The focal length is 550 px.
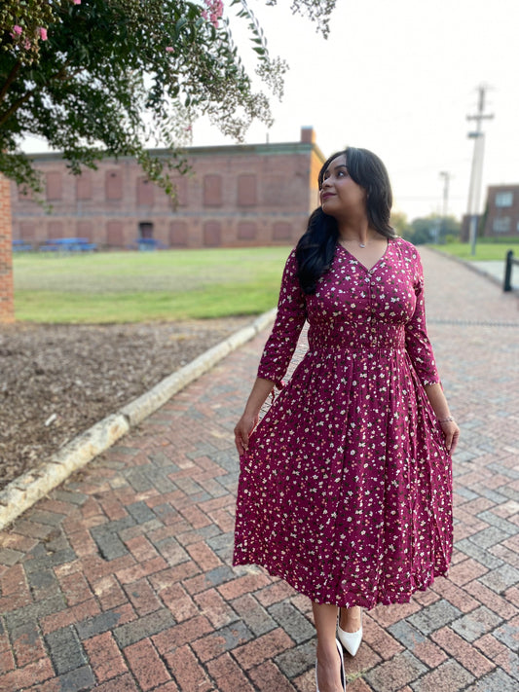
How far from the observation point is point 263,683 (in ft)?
6.76

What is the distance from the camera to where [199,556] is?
288cm

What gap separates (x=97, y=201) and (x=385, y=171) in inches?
1907

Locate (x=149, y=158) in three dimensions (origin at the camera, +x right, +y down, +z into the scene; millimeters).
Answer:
(-871, -1488, 4367)

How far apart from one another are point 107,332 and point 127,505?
5.83 m

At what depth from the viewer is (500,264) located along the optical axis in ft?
82.5

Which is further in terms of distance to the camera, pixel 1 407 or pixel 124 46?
pixel 1 407

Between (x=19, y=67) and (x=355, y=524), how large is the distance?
2.84m

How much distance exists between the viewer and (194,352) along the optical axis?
7207mm

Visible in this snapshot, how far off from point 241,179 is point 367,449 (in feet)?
148

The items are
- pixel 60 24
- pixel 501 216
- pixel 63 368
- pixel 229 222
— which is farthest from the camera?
pixel 501 216

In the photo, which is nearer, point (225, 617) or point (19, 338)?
point (225, 617)

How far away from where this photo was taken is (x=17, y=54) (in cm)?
280

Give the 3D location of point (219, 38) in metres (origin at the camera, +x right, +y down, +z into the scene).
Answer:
(-0.20, -1.51, 2.71)

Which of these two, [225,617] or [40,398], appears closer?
[225,617]

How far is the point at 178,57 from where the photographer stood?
9.27 feet

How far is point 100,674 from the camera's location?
210 centimetres

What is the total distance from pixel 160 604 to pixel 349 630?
2.83 ft

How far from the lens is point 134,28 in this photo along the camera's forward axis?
8.49 ft

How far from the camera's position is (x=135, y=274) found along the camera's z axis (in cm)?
2031

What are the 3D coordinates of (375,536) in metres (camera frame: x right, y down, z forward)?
(0.40, 0.66, 1.90)

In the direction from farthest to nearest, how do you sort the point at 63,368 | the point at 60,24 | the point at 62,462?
the point at 63,368, the point at 62,462, the point at 60,24

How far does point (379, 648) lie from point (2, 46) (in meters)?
3.06
